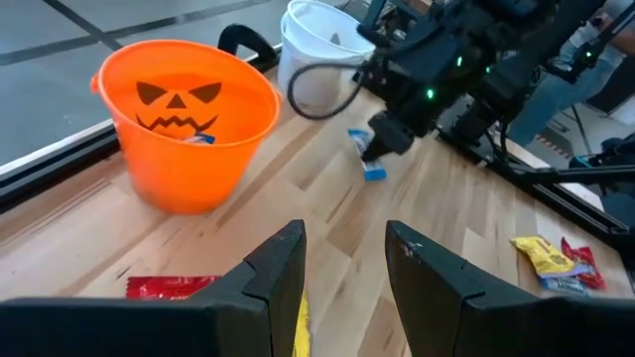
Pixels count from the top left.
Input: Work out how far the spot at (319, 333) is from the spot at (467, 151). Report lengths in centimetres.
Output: 46.7 centimetres
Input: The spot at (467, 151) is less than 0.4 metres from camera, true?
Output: no
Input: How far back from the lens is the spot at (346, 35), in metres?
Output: 0.556 metres
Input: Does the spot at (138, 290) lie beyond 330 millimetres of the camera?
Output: no
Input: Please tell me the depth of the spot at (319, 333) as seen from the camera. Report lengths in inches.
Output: 11.8 inches
